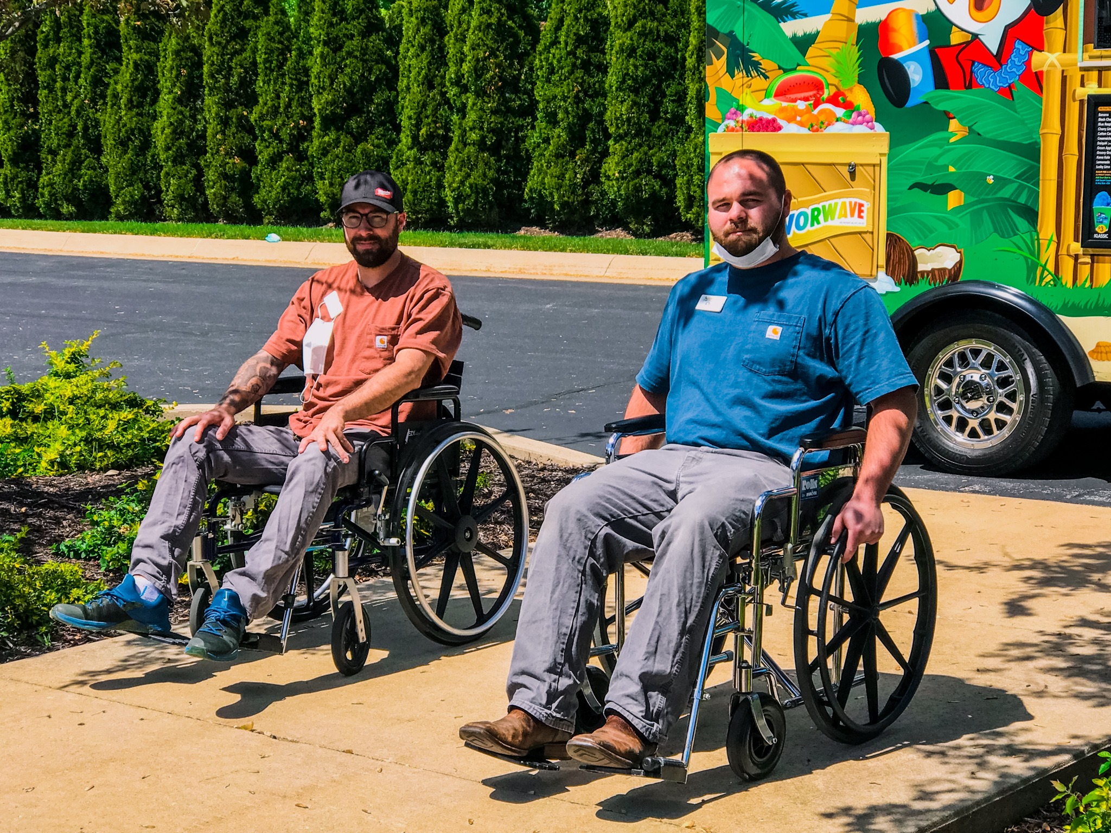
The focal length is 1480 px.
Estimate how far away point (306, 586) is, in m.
5.133
